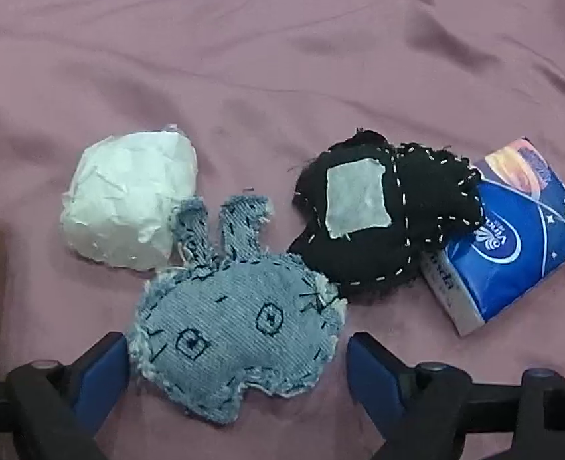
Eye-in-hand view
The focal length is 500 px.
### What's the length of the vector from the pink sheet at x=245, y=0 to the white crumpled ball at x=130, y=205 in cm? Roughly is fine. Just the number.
15

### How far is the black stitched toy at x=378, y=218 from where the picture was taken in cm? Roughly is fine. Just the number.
15

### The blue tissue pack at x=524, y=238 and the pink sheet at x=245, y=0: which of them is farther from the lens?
pink sheet

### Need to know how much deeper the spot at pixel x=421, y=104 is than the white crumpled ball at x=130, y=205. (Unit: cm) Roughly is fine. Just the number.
7

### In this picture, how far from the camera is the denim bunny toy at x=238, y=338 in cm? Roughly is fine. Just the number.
14

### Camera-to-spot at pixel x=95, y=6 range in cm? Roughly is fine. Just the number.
22

